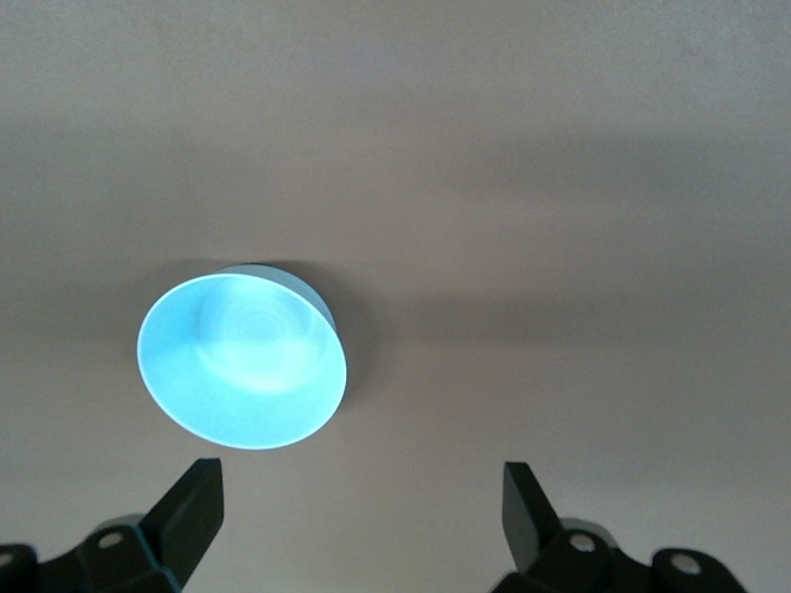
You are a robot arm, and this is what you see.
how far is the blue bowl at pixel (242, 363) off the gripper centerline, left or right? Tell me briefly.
Roughly 9.2 cm to the left for the blue bowl.
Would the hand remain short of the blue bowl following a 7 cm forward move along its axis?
yes
